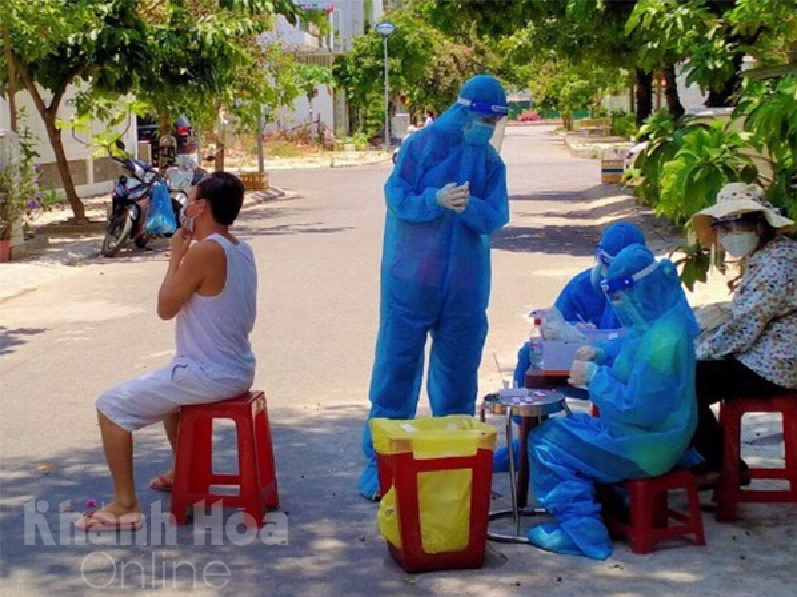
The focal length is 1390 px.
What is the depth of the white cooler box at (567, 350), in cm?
653.9
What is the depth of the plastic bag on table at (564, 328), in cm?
655.1
